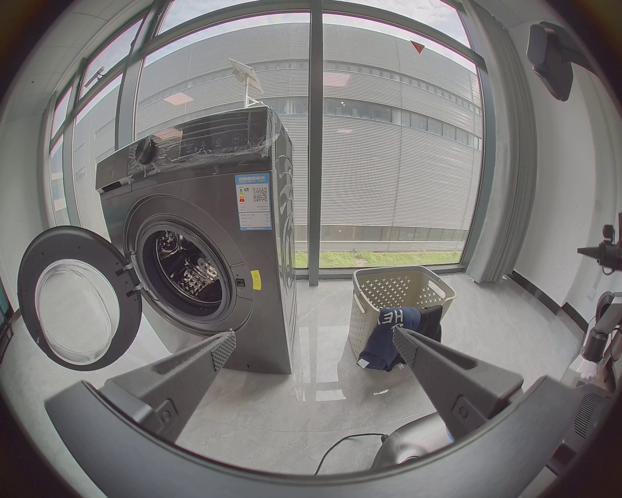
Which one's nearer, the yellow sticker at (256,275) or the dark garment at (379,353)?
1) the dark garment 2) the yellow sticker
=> 2
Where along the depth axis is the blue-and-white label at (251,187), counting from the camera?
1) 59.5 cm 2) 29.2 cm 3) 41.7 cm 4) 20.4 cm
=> 2
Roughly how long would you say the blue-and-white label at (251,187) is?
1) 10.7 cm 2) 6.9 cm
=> 1
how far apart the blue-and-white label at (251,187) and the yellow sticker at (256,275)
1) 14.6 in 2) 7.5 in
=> 2
